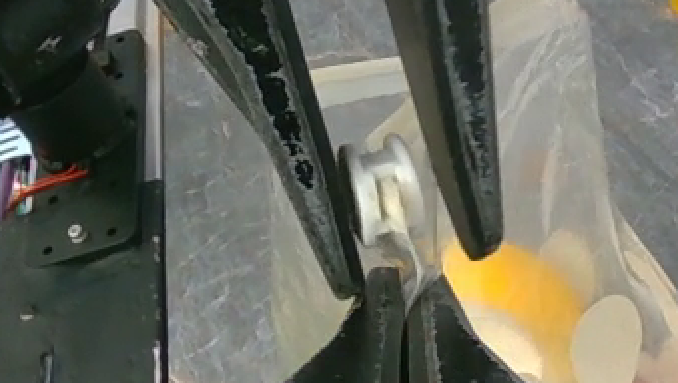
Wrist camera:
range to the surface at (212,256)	50.0 cm
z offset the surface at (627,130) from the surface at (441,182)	34.5 cm
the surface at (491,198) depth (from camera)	12.4 cm
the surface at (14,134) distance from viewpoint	61.7 cm
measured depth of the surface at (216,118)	57.2 cm
